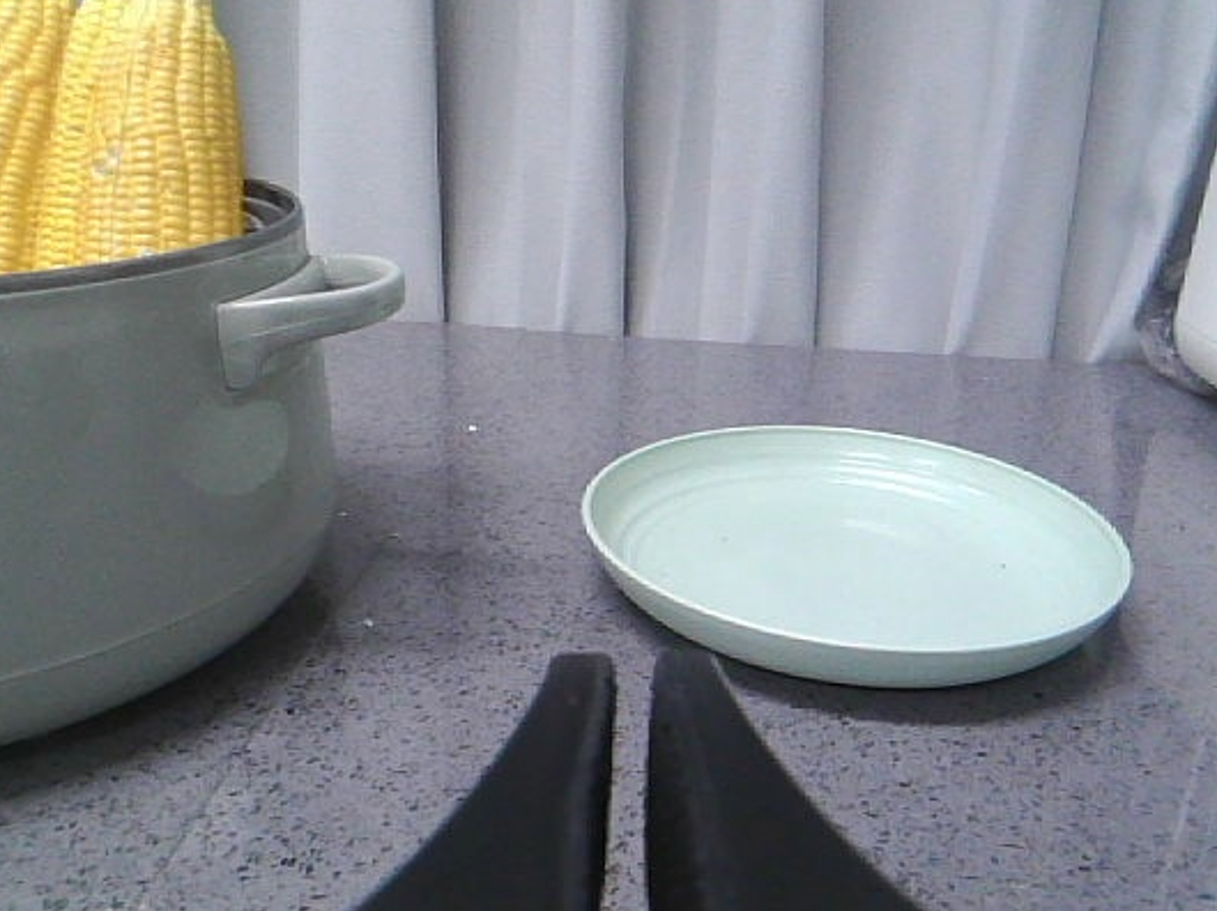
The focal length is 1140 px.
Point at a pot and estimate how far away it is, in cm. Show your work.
Position in the image: (118, 470)
Edge pixels: (78, 268), (194, 666)
Size in the image = sqrt((194 - 78)**2 + (666 - 268)**2) = 415 px
Physical size ~ 11.7 cm
Depth = focal length * physical size / size in the image = 1140 * 11.7 / 415 = 32.1 cm
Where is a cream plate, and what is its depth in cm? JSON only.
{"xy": [833, 555], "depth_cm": 44.5}
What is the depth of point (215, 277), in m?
0.310
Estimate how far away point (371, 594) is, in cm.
41.4
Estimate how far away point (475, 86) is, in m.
0.735
